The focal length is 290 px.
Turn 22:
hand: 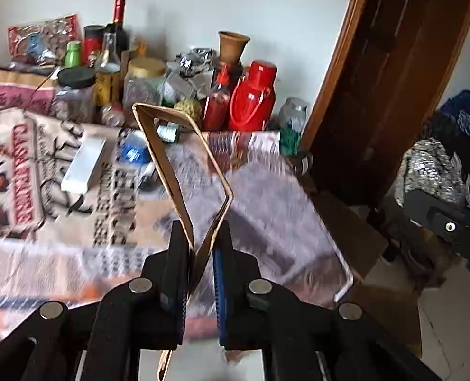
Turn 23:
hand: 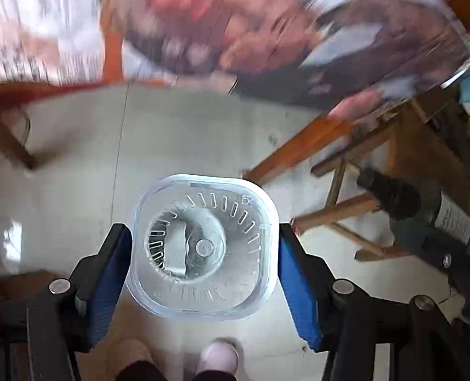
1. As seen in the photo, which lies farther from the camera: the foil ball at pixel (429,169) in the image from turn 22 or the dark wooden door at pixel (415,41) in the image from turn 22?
dark wooden door
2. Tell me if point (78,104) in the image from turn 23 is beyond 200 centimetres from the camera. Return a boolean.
False
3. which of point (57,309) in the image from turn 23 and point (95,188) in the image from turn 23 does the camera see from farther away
point (95,188) in the image from turn 23
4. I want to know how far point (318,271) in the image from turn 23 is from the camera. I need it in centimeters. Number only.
8.9
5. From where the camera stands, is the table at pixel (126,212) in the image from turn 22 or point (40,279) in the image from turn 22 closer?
point (40,279) in the image from turn 22
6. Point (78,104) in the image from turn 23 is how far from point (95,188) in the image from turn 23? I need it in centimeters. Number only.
27.5
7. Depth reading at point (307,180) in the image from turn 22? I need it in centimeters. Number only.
111.7
